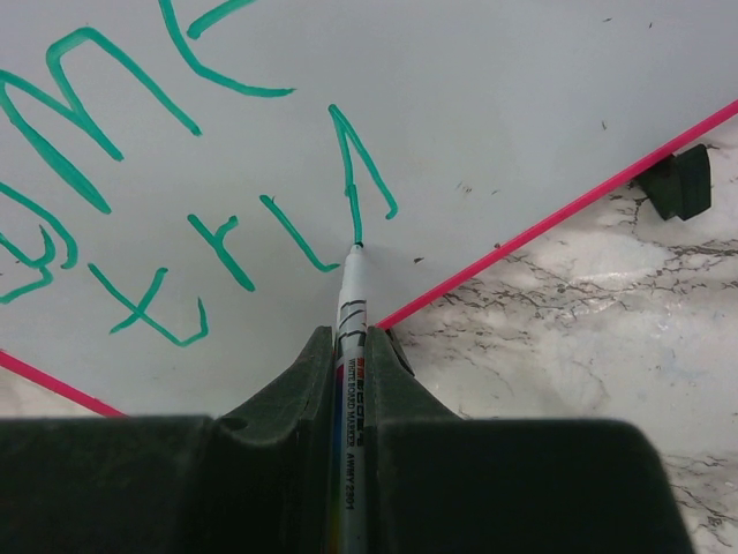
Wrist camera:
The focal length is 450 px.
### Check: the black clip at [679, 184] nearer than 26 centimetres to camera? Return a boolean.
true

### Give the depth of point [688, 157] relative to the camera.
That's 17.8 centimetres.

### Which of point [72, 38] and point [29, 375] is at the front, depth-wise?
Point [72, 38] is in front.

